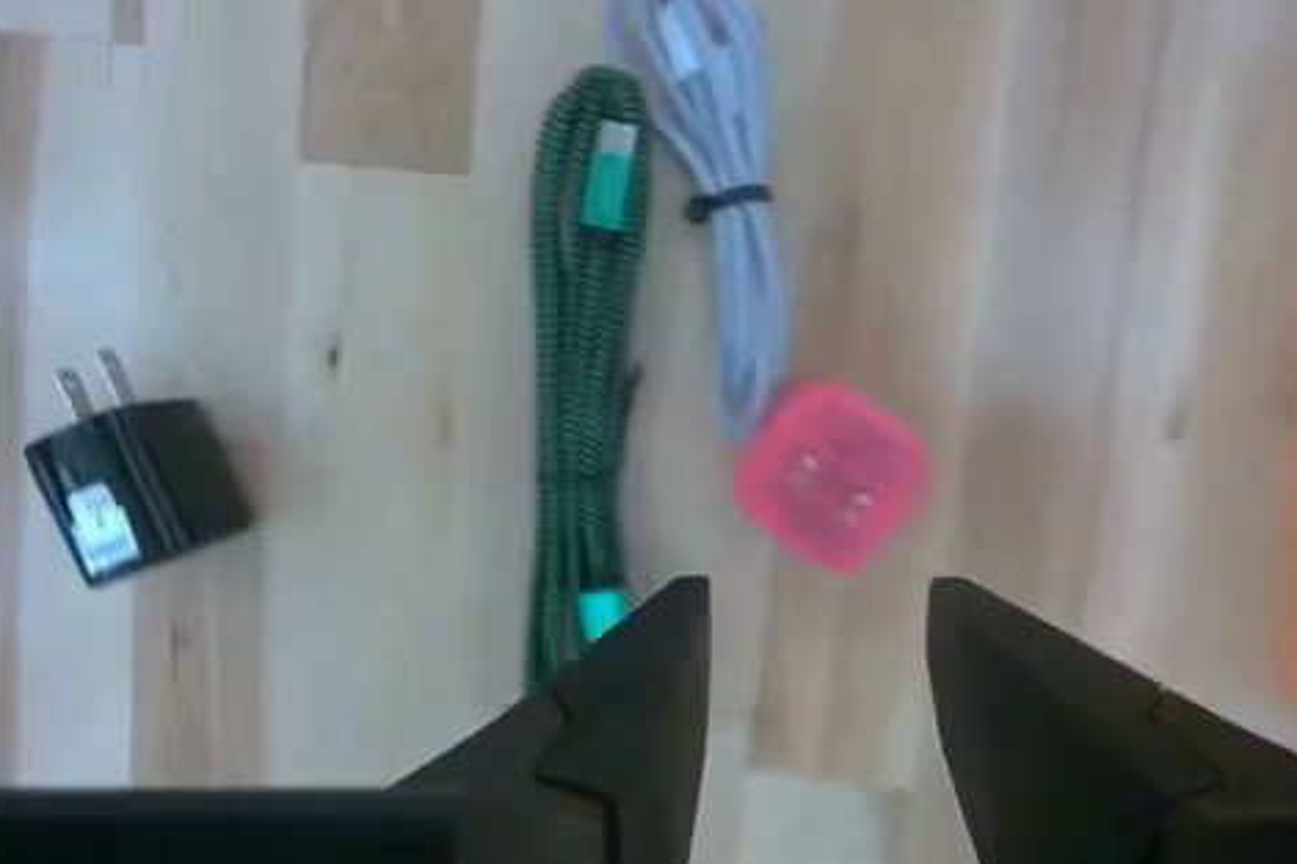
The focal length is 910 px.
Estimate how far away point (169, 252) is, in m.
0.24
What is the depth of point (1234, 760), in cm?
6.3
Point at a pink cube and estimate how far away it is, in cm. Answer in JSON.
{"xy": [829, 473], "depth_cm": 18.9}
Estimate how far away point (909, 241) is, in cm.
21.9
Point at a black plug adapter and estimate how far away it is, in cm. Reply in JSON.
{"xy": [136, 487], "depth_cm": 21.3}
